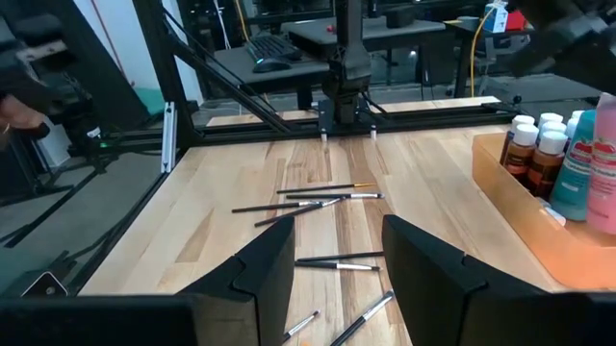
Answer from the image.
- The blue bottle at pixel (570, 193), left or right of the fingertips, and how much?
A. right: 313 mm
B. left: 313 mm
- A.
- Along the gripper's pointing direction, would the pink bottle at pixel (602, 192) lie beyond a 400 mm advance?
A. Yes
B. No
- B.
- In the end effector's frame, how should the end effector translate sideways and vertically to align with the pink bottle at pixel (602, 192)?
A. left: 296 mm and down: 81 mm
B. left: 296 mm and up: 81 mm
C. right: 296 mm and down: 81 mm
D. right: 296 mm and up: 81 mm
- C.
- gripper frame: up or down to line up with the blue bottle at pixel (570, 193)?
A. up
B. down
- B.
